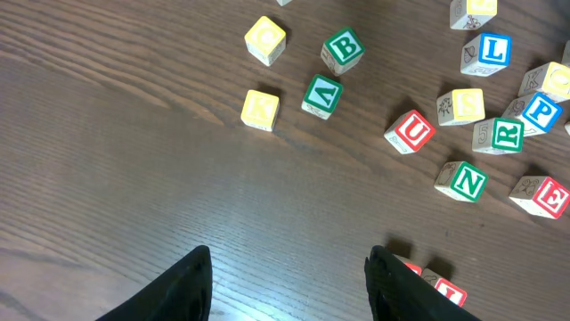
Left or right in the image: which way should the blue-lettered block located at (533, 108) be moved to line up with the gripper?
Left.
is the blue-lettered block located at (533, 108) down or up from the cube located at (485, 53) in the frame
Down.
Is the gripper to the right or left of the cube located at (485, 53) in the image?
Left.
